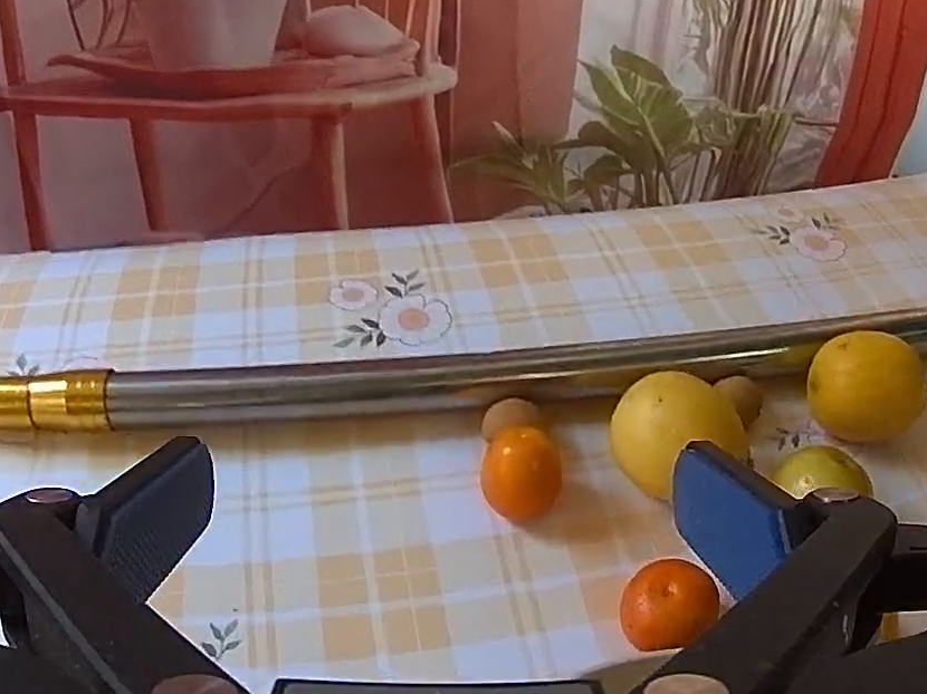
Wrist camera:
Prompt: Would a robot be mistaken if it reported that the small orange citrus @ (519, 472) appears left of the large lemon @ (662, 412) in the camera image?
Response: No.

Prompt: If the large lemon @ (662, 412) tows the small orange citrus @ (519, 472) behind it, which way is the pair heading in the image, right or left?
Response: Right.

